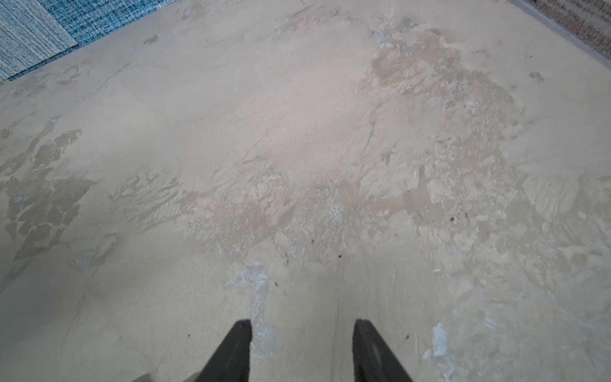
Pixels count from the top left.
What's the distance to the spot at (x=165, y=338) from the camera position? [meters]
Around 0.176m.

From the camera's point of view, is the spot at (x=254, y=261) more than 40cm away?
No.

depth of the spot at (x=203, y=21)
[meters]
Looks like 0.348m.

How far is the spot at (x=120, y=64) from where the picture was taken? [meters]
Approximately 0.344m.

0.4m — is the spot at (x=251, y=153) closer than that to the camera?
Yes.

